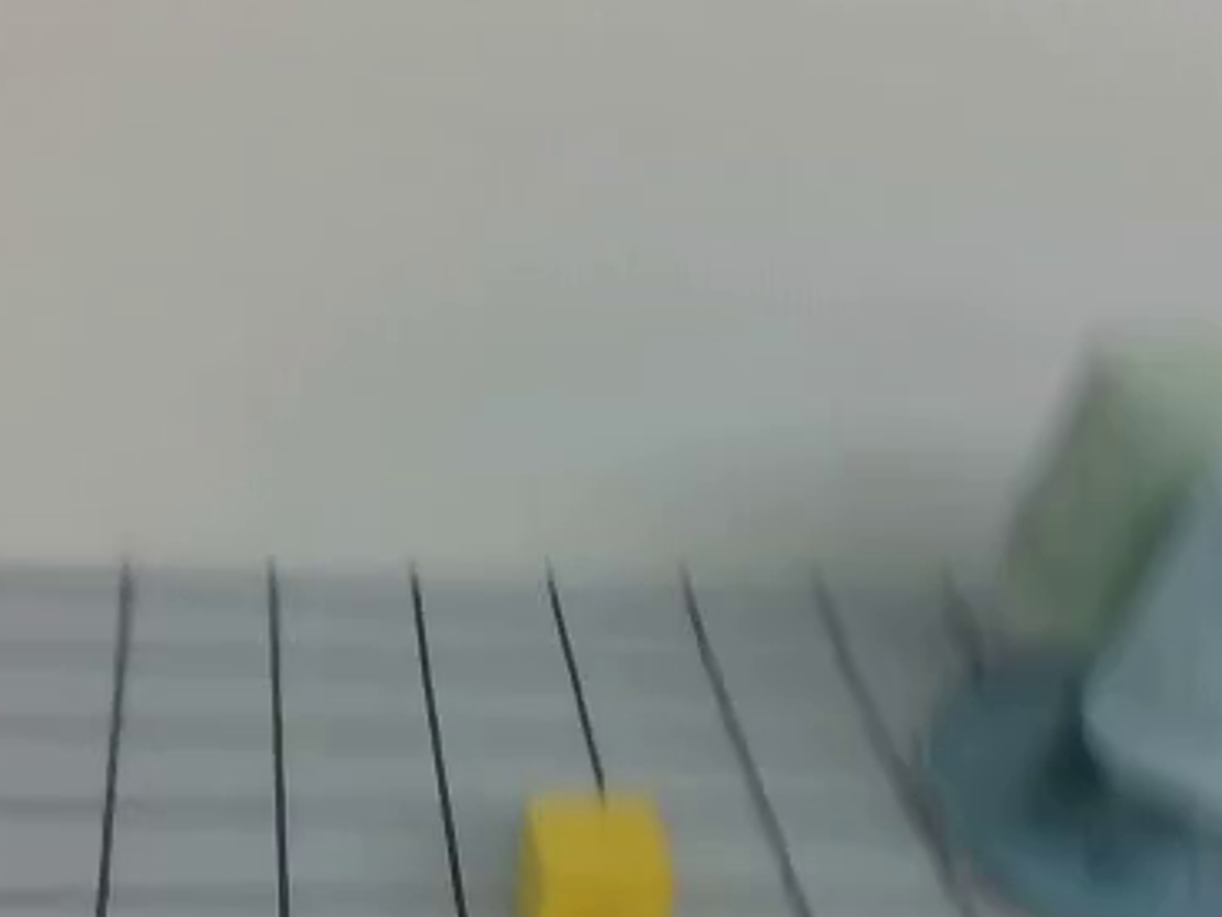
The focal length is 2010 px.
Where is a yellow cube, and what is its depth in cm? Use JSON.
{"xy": [599, 878], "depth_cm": 52.7}
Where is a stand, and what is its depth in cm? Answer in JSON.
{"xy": [1037, 832], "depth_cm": 63.3}
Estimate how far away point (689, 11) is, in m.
0.602
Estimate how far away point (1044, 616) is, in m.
0.623
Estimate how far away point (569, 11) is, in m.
0.595
